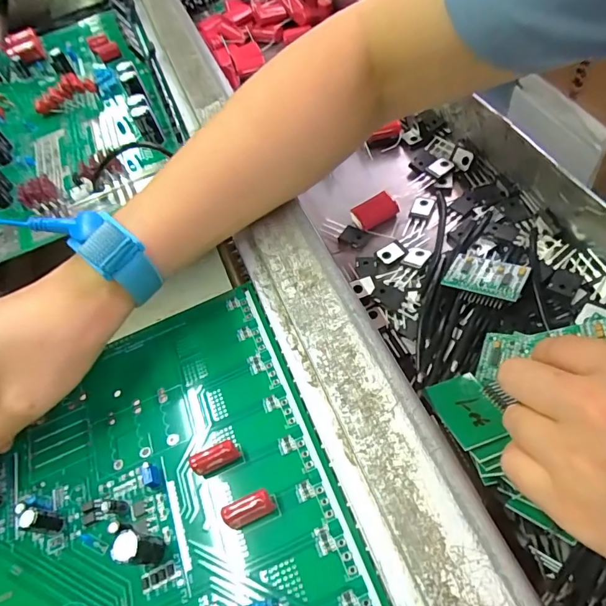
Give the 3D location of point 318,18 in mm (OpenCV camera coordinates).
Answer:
(17, -320, 496)

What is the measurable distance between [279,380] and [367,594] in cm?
10.5

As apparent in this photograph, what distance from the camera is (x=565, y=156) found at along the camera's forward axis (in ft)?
3.18

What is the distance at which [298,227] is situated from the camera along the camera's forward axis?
0.28 metres

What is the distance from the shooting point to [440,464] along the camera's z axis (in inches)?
7.51

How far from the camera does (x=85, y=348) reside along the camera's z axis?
0.21m

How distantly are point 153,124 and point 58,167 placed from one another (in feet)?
0.31

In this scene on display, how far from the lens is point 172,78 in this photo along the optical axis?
1.345ft

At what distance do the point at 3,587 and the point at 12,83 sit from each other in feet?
1.58

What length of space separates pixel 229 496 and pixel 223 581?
0.114ft

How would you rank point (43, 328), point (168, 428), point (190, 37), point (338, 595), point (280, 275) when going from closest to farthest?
point (338, 595)
point (43, 328)
point (168, 428)
point (280, 275)
point (190, 37)

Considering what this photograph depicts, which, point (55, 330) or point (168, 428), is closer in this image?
point (55, 330)

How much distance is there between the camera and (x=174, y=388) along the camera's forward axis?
0.814 feet

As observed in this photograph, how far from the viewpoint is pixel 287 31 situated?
19.73 inches

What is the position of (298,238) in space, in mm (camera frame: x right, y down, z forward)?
(-3, -40, 274)

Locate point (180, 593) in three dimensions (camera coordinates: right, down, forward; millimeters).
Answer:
(-54, 127, 193)

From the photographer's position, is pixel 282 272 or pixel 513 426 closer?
pixel 513 426

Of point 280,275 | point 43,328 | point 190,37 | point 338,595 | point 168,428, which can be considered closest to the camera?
point 338,595

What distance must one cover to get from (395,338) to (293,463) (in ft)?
0.36

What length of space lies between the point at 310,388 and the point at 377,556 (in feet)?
0.26

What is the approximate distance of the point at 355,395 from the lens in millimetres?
214

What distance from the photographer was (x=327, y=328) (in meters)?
0.24

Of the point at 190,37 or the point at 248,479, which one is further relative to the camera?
the point at 190,37
